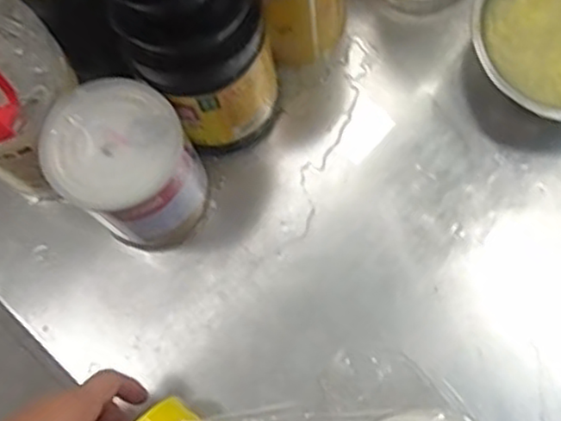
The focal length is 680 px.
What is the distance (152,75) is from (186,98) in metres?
0.031

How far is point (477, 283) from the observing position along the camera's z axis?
58.0 centimetres

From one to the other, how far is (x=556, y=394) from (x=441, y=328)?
0.357 feet

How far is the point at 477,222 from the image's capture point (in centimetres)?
59.5

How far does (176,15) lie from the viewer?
0.445 metres

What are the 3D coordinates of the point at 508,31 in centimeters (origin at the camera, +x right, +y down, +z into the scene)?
(20.5, -16.0, 59.4)

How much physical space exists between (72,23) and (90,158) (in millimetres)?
140

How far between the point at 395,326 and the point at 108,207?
9.99 inches

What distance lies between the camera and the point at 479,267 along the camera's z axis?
1.915 feet

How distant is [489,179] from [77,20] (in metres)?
0.378

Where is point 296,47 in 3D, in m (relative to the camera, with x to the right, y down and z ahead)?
(0.016, -0.148, 0.626)

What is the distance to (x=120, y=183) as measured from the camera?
0.509m

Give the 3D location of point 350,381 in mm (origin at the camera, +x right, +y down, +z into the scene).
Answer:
(59, 142, 565)

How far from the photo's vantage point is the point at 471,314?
1.882ft

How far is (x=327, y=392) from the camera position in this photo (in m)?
0.568

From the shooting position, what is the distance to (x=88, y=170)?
514mm

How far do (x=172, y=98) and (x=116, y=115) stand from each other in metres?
0.043

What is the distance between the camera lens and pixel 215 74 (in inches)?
20.01
